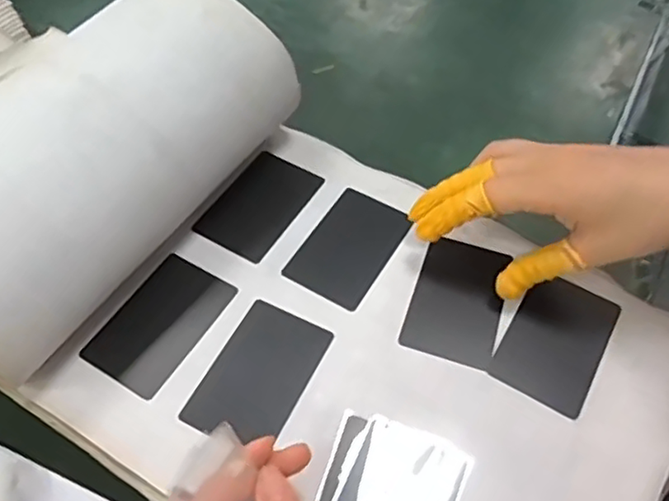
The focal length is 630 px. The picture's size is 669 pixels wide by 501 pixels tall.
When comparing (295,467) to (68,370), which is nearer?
(295,467)

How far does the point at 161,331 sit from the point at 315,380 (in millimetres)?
98

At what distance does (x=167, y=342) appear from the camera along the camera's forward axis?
369 millimetres

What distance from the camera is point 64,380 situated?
349 millimetres

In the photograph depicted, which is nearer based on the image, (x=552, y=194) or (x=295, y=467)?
(x=295, y=467)

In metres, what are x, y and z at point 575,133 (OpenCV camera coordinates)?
(0.205, -0.100, 0.532)

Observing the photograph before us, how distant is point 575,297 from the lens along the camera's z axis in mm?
387

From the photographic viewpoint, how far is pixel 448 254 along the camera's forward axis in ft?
1.326

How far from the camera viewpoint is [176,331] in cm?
37.3

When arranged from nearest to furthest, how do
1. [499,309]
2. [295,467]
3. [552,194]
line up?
1. [295,467]
2. [552,194]
3. [499,309]

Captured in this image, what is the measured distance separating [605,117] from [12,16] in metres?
0.550

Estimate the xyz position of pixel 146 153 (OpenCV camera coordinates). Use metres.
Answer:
(-0.106, -0.055, 0.352)

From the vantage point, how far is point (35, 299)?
0.314 m

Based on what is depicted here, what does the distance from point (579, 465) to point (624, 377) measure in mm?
60

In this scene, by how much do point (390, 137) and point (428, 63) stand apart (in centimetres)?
8.7

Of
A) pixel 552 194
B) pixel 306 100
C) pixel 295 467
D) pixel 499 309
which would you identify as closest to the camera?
pixel 295 467

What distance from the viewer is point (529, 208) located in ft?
1.121

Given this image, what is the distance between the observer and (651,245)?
0.328 m

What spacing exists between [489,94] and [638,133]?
13.0 cm

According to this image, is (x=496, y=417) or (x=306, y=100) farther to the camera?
(x=306, y=100)

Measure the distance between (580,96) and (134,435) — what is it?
449mm

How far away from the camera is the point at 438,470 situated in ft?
1.067

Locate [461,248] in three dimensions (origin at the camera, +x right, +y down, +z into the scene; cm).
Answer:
(8.2, -0.1, 40.6)
